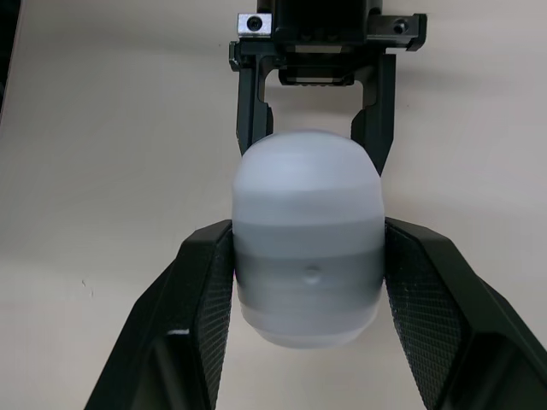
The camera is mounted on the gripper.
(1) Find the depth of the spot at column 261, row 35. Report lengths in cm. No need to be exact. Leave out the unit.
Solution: 13
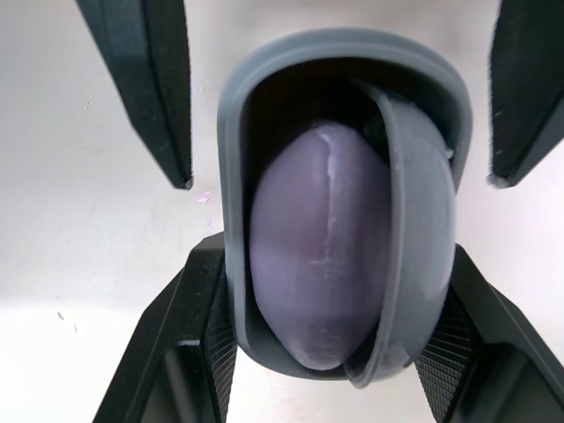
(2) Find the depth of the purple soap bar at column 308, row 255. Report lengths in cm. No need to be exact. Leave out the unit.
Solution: 5
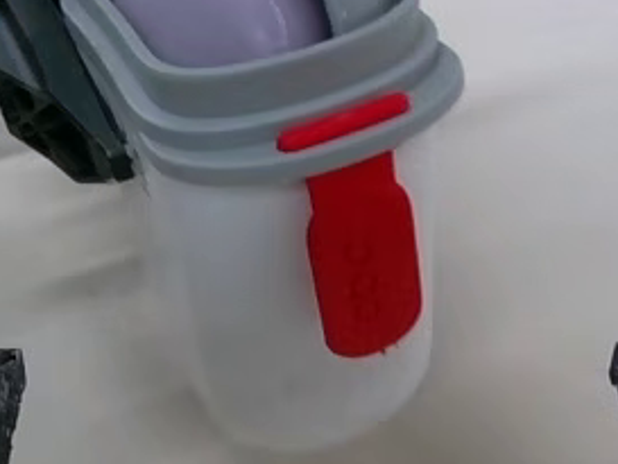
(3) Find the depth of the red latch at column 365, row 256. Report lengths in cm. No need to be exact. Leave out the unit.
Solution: 13
